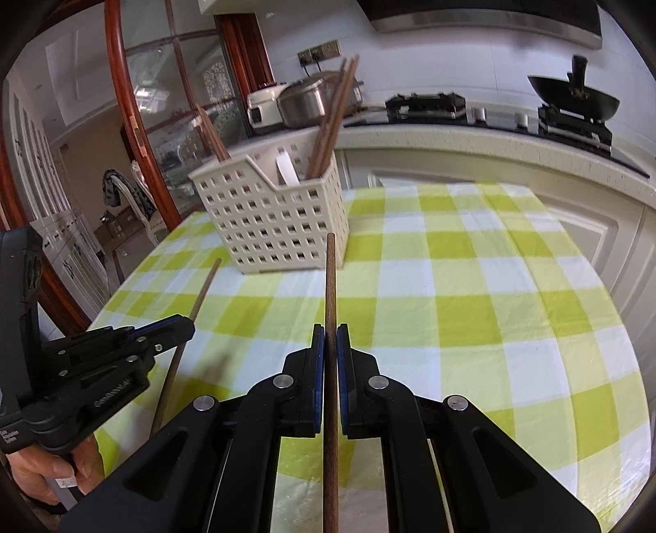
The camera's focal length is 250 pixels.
**Question:** What's the z-distance of the spot at pixel (127, 219) from the camera?
[1] 257.2 cm
[2] 407.5 cm
**Answer:** 2

**Question:** So how far away from us is the spot at pixel (365, 334) in this picture?
[1] 21.2 cm
[2] 37.0 cm
**Answer:** 1

**Question:** Which sits further from the lens, the spot at pixel (266, 403) or the spot at pixel (285, 112)?
[1] the spot at pixel (266, 403)
[2] the spot at pixel (285, 112)
**Answer:** 2

